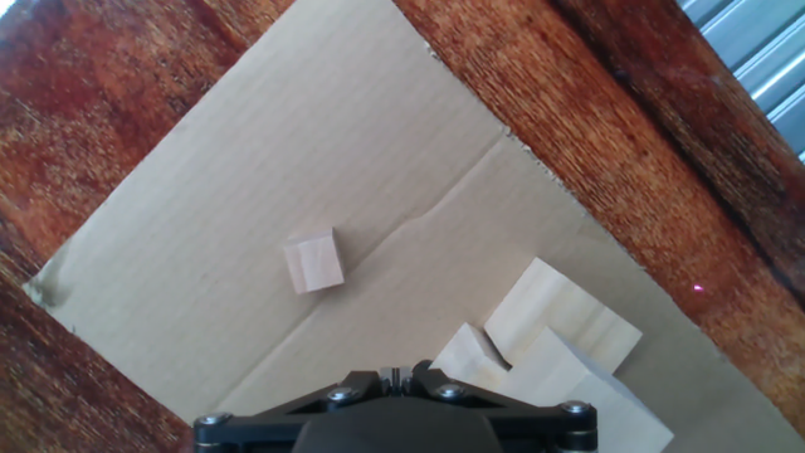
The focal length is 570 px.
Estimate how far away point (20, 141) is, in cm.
34.9
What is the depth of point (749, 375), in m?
0.425
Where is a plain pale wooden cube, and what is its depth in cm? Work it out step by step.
Position in the image: (311, 252)
Edge pixels: (307, 236), (320, 288)
Size in the image = sqrt((320 - 307)**2 + (288 - 236)**2) = 54 px
Real size ~ 3.3 cm
Depth = focal length * real size / size in the image = 570 * 3.3 / 54 = 34.8 cm
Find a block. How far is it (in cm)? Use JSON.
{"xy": [546, 302], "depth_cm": 33.4}
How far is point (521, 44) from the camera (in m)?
0.368
